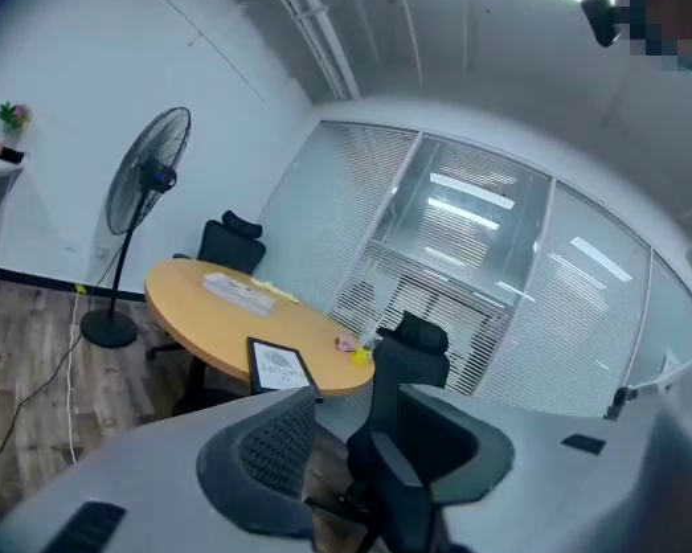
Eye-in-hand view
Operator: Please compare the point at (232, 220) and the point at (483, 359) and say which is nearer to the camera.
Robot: The point at (483, 359) is closest.
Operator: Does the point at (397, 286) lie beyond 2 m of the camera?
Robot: Nope
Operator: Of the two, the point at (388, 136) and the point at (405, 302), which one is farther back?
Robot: The point at (388, 136) is the farther one.
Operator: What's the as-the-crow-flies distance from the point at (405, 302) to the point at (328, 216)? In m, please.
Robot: They're about 0.87 m apart.
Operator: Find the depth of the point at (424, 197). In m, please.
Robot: I'd say 1.32 m.
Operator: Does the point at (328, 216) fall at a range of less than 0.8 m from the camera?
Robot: Nope
